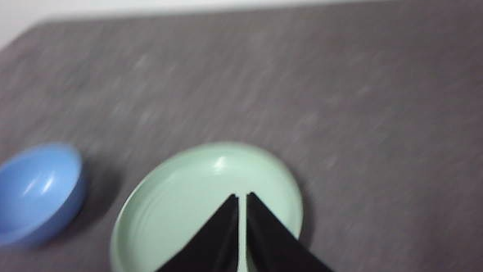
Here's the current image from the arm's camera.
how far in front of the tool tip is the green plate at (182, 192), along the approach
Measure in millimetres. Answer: Around 274 mm forward.
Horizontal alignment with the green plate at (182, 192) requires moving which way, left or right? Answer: Left, no doubt.
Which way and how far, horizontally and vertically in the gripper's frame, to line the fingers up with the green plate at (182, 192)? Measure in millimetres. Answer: You'd move 70 mm left and 171 mm down.
